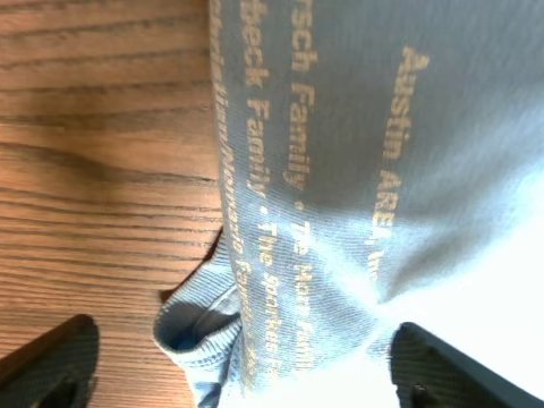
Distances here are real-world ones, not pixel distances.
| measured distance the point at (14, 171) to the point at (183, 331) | 7.9 centimetres |
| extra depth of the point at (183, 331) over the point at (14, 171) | 3.8 centimetres |
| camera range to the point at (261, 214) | 10.7 centimetres |
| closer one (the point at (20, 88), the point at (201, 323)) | The point at (20, 88) |
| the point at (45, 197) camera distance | 10.3 centimetres |
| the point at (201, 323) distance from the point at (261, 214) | 5.4 centimetres |
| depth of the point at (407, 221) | 11.0 centimetres |
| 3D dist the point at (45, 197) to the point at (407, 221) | 10.6 centimetres |
